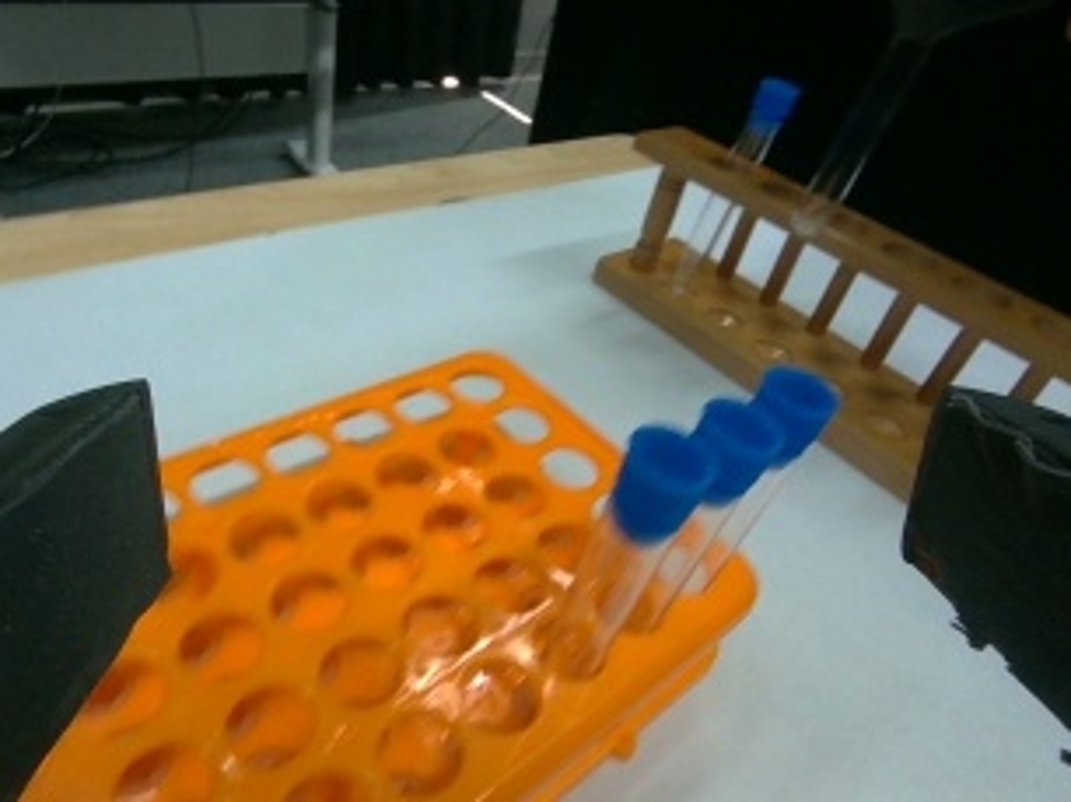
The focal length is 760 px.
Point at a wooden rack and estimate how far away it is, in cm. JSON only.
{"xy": [733, 320], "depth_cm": 39.0}
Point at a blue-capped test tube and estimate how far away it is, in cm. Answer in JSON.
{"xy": [670, 464], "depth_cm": 13.8}
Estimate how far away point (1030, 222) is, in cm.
83.8
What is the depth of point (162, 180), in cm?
174.9
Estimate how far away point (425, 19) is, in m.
2.343
